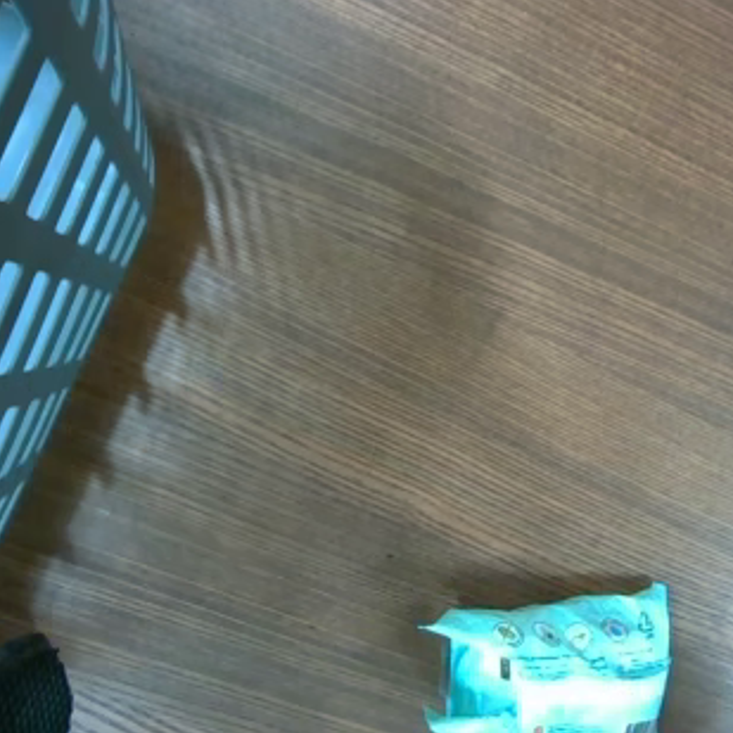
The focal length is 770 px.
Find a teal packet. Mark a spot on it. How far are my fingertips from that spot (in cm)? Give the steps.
Where the fingertips would meet: pixel (446, 676), depth ≈ 9.5 cm
Teal packet: pixel (553, 686), depth ≈ 31.1 cm
Ahead = object depth - fingertip depth = 31.1 - 9.5 = 21.6 cm
Right of the fingertips ≈ 4.1 cm
Down from the fingertips ≈ 8.1 cm
Total distance = √(ahead² + right² + down²) = √(21.6² + 4.1² + 8.1²) = 23.4 cm
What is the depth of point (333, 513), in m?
0.336
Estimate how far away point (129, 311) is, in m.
0.318
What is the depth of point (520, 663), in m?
0.311
